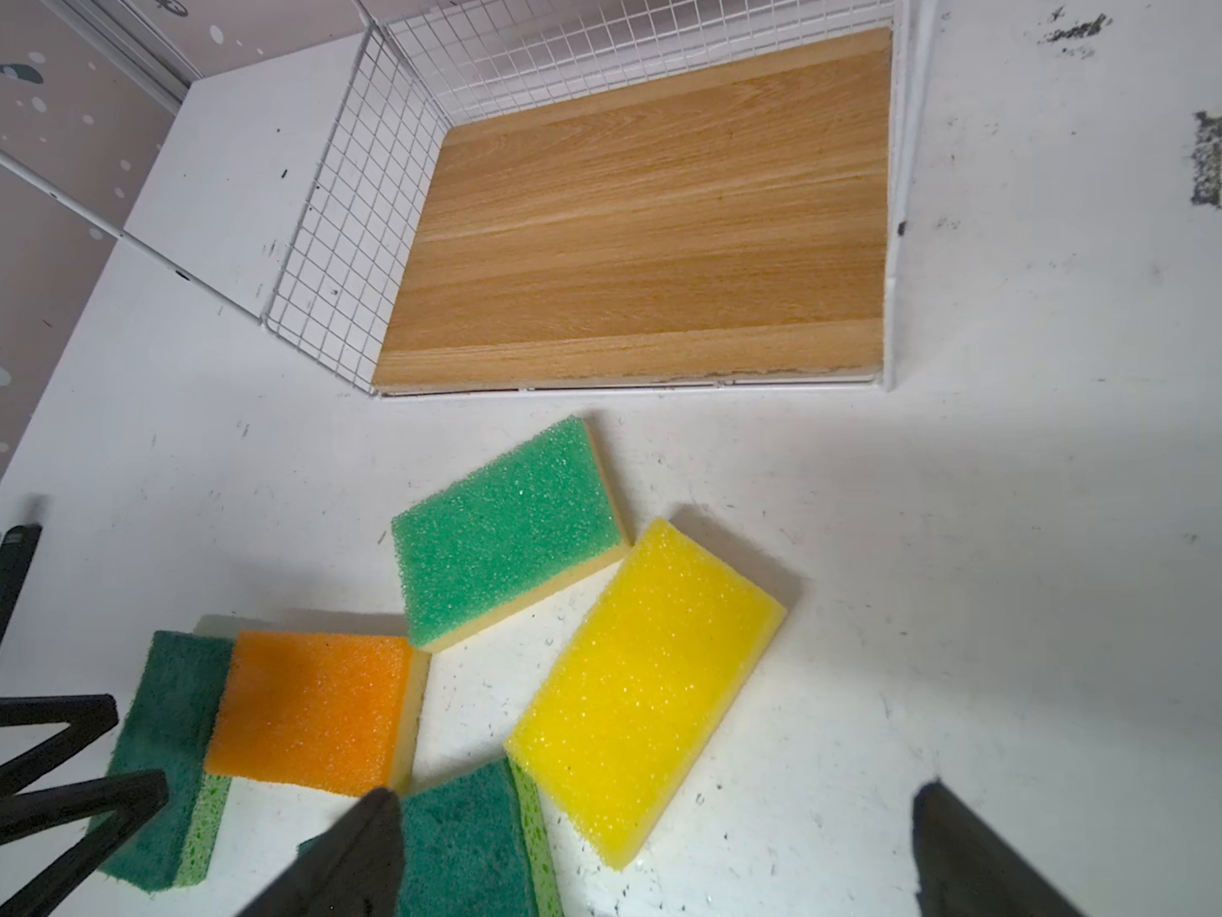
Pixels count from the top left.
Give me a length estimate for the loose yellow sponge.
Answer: 0.114 meters
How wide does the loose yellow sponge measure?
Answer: 0.070 meters
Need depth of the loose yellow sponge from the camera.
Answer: 0.230 meters
